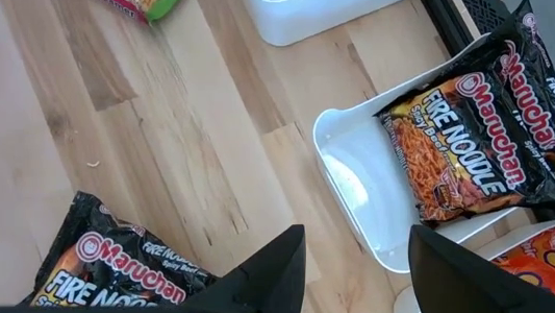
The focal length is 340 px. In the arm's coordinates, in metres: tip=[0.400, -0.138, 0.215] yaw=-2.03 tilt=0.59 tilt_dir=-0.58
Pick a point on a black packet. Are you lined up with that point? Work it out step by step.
Black packet: pixel (479, 149)
Going straight down, the gripper lands at: (320, 254)
Offset right in the image ≈ 0.122 m
Offset up in the image ≈ 0.082 m
Image right, in the arm's axes = (cos(yaw), sin(yaw)) = (cos(-2.03), sin(-2.03)) = (-0.443, -0.896)
Image up, in the arm's axes = (-sin(yaw), cos(yaw)) = (0.896, -0.443)
Move = offset right · image right + offset up · image up = 0.122 · (-0.443, -0.896) + 0.082 · (0.896, -0.443) = (0.019, -0.146) m
New position = tip + move = (0.400, -0.138) + (0.019, -0.146) = (0.419, -0.284) m
Length of the move = √(0.019² + (-0.146)²) = 0.147 m
Lined up (within 0.02 m)? 0.147 ≥ 0.02, so no
